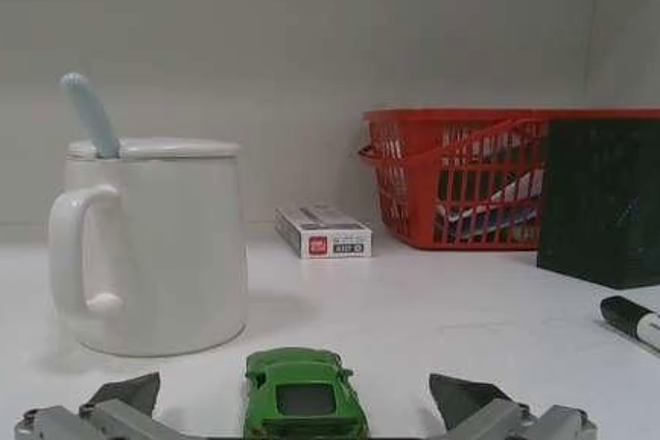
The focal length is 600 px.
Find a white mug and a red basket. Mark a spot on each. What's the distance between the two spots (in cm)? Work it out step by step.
White mug: at (146, 226), depth ≈ 25.9 cm
Red basket: at (458, 169), depth ≈ 46.8 cm
Offset across the image ≈ 20.9 cm
Depth offset = 46.8 - 25.9 = 20.9 cm
Distance = √(offset across the image² + depth offset²) = √(20.9² + 20.9²) = 29.6 cm
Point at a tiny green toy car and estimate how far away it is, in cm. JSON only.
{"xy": [301, 396], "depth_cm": 19.7}
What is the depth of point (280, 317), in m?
0.328
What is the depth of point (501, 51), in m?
0.620
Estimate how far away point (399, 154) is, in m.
0.491
